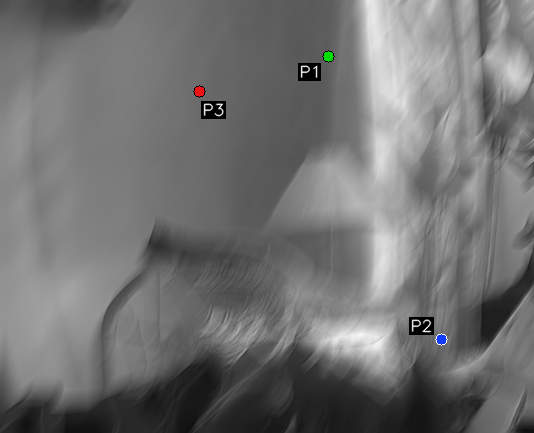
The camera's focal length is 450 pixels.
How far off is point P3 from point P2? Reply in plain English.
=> The actual distance between point P2 and point P3 is close to 30.0 inches.
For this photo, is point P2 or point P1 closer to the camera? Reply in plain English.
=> Point P2 and point P1 differ in depth, and the closer of them is point P1.
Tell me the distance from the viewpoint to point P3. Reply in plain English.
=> By my estimate, point P3 is 25.2 inches from the camera.
